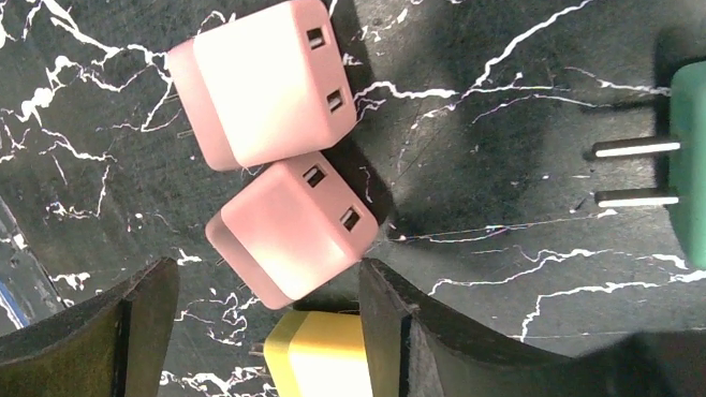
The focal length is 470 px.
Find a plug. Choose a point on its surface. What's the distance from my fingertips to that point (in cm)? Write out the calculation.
Where the fingertips would meet: at (265, 267), depth ~ 14.9 cm
Plug: at (260, 77), depth ~ 12.8 cm
Forward = object depth - fingertip depth = 12.8 - 14.9 = -2.1 cm
Right of the fingertips ~ -0.1 cm
Down from the fingertips ~ -5.5 cm
Straight-line distance = sqrt(forward**2 + right**2 + down**2) = sqrt((-2.1)**2 + (-0.1)**2 + (-5.5)**2) = 5.9 cm
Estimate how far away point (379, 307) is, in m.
0.114
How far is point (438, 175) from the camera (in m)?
0.143
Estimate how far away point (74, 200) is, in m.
0.243
